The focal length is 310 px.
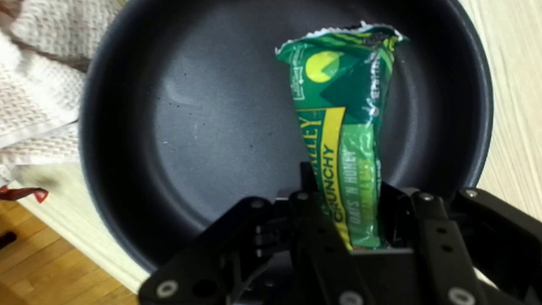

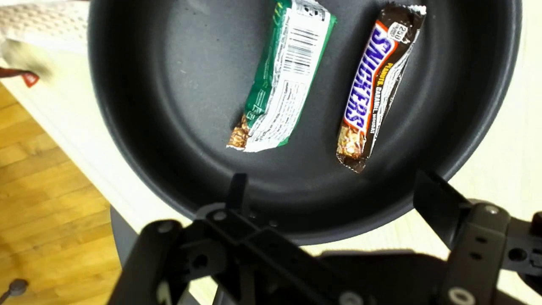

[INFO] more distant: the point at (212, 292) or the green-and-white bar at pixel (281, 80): the point at (212, 292)
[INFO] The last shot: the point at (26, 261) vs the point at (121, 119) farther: the point at (26, 261)
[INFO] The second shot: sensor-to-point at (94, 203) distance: 1210 mm
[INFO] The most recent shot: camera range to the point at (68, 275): 1392 mm
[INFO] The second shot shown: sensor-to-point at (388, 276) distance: 88 mm
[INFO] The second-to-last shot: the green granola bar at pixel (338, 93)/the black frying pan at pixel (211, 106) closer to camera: the green granola bar
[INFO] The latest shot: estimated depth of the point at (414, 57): 258 mm
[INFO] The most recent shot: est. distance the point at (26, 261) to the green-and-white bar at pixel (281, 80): 1622 mm
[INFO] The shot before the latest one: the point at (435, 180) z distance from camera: 264 mm
